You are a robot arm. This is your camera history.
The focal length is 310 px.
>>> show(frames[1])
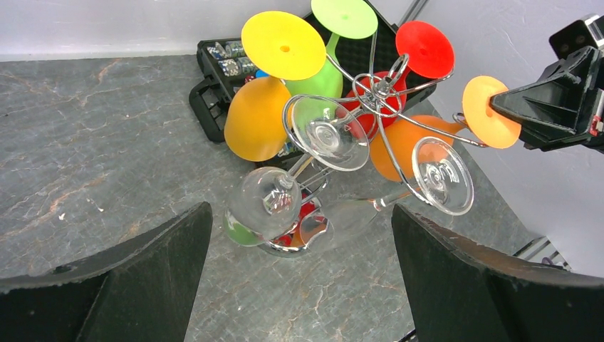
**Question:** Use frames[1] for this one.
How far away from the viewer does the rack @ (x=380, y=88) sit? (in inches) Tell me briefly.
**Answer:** 11.5 inches or so.

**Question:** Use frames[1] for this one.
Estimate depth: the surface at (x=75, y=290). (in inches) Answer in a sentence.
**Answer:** That's 2.4 inches.

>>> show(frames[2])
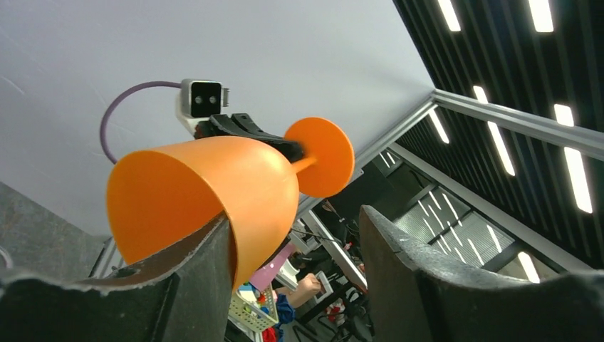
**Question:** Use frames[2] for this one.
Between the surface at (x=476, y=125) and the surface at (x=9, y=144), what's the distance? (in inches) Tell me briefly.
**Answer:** Around 133.7 inches, point to point.

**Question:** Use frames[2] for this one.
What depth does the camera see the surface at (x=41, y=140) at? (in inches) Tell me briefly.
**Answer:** 26.1 inches or so.

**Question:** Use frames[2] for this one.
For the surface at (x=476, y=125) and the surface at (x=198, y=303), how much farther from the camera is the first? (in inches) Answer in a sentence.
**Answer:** My estimate is 117.9 inches.

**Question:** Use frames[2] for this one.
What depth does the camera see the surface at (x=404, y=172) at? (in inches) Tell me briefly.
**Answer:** About 199.5 inches from the camera.

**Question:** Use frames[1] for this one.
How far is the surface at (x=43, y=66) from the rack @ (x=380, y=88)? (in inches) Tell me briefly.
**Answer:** ~24.1 inches

